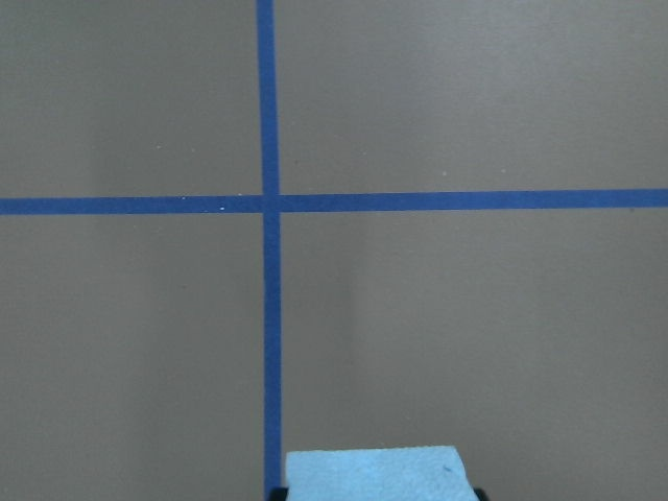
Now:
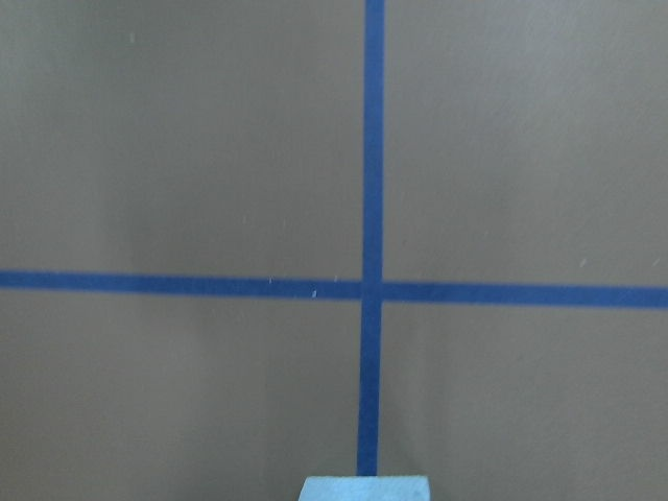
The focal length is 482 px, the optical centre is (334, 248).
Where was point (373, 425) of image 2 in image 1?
[274, 317]
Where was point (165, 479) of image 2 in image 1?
[99, 373]
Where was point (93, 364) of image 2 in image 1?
[31, 278]
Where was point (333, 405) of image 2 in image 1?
[241, 302]
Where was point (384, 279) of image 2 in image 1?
[281, 193]
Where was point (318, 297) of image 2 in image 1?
[225, 212]
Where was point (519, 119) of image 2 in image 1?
[391, 52]
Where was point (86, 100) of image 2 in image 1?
[11, 42]
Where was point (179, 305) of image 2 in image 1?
[104, 223]
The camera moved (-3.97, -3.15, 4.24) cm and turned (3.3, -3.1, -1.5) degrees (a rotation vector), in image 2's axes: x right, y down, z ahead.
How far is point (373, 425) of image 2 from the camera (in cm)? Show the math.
Same point in image 1: (274, 317)
Lens distortion: small
With the camera's turn undone = (274, 317) rotated by (-3.3, 3.1, 1.5) degrees = (298, 344)
Parallax in y = 344 - 425 = -81 px
Pixels from centre = 344 - 248 = 96 px
Depth = (focal length * move down - pixels from centre * move ahead) / parallax = (482 * (-3.15) - 96 * 4.24) / (-81) = (-1518.3 - 407.04) / (-81) = -1925.34 / (-81) = 23.8 cm
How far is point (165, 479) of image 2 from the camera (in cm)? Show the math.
Same point in image 1: (99, 373)
Lens distortion: small
With the camera's turn undone = (99, 373) rotated by (-3.3, 3.1, 1.5) degrees = (124, 394)
Parallax in y = 394 - 479 = -85 px
Pixels from centre = 394 - 248 = 146 px
Depth = (focal length * move down - pixels from centre * move ahead) / parallax = (482 * (-3.15) - 146 * 4.24) / (-85) = (-1518.3 - 619.04) / (-85) = -2137.34 / (-85) = 25.1 cm
